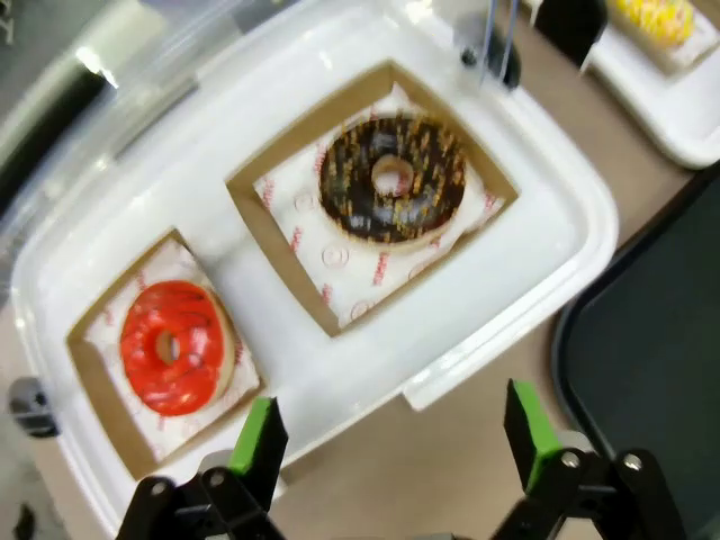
> How far away does point (277, 284) sit from the point where this was shot? Round it.
0.28 m
> So how far away from us is the white display tray at (339, 388) in this picture? Round it.
0.26 m
> distance from camera to the chocolate donut at (393, 181)? Round it.
0.25 m
> What's the spatial distance between the white display tray at (339, 388) and the chocolate donut at (393, 181)? Round it.
0.14 m
> What depth does the camera see point (590, 83) at? Round it.
0.26 m
> From point (590, 83), how far is point (438, 106)? Round it.
0.14 m
